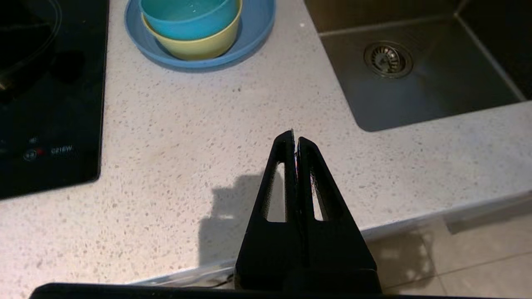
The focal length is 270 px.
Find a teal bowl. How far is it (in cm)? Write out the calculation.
Position in the image: (185, 24)
Endpoints: (146, 20), (232, 20)
Apparent size = 232 - 146 = 86 px
Physical size ≈ 9.4 cm
Distance from the camera = focal length × physical size / apparent size = 270 × 9.4 / 86 = 29.5 cm
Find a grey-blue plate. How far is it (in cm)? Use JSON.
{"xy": [257, 17], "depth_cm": 37.4}
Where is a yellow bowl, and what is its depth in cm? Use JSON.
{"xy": [202, 49], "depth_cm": 31.9}
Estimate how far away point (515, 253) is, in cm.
99.2
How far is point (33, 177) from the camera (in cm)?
28.1
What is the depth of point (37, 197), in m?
0.27
